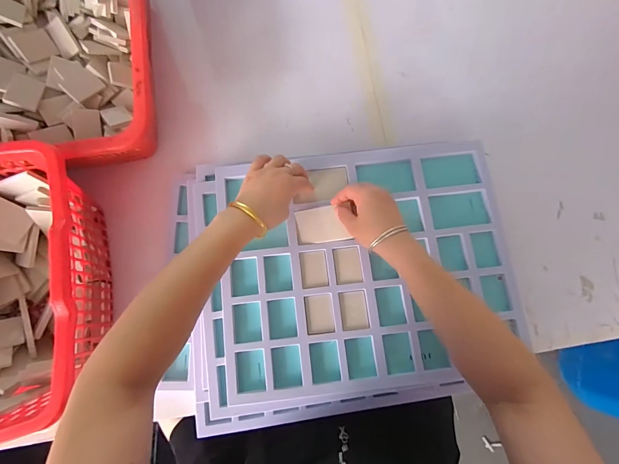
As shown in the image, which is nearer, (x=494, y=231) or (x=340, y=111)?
(x=494, y=231)

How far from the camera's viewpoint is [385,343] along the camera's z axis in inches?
18.18

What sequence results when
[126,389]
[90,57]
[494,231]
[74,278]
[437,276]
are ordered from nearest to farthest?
[126,389] < [437,276] < [74,278] < [494,231] < [90,57]

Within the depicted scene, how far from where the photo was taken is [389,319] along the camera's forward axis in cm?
46.7

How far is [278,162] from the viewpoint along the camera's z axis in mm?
454

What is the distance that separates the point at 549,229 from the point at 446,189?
0.191 m

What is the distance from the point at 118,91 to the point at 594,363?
56.03 inches

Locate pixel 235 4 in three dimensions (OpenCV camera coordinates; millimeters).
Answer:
(-151, -467, 662)

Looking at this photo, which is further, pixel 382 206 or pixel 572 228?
pixel 572 228

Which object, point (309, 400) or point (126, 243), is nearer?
point (309, 400)

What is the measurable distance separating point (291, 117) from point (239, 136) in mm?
106

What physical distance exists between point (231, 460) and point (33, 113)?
626 millimetres

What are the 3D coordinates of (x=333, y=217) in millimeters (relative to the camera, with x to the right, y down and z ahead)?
(36, -21, 489)

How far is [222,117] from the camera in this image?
0.628 m

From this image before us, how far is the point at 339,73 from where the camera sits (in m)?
0.623

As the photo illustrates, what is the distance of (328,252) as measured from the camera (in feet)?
1.593

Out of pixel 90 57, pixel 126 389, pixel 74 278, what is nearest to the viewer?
pixel 126 389

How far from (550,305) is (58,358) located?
0.696 m

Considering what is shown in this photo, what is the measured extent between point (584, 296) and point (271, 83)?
668 millimetres

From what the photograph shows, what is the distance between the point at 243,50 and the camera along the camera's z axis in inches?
25.41

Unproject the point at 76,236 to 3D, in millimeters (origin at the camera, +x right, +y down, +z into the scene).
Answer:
(-330, 6, 456)

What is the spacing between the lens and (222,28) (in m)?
0.652

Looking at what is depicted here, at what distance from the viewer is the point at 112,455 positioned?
24.7cm
